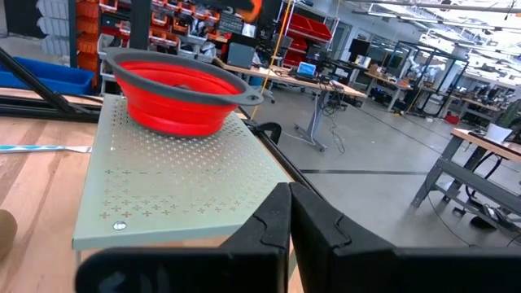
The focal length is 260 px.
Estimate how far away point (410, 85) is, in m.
5.715
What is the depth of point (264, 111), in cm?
403.0
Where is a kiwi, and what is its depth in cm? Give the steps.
Pixel: (8, 222)
Edges: (8, 212), (8, 251)
Size in pixels = 251 - 212 = 39 px
Real size ~ 4.7 cm
Depth = focal length * real size / size in pixels = 260 * 4.7 / 39 = 31.3 cm
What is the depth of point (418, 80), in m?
5.601
